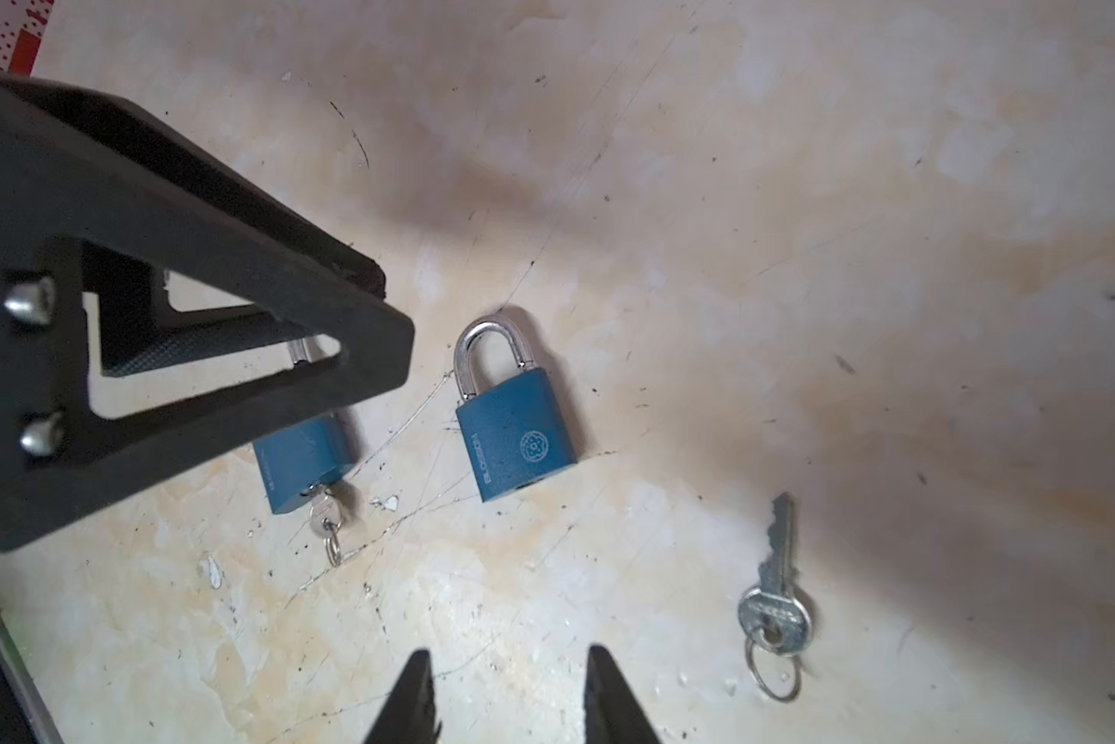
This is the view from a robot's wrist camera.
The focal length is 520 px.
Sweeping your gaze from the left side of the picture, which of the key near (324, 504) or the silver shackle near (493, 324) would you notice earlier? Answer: The key
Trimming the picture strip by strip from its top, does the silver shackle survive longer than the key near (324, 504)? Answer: No
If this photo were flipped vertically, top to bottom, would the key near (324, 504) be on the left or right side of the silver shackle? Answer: Left
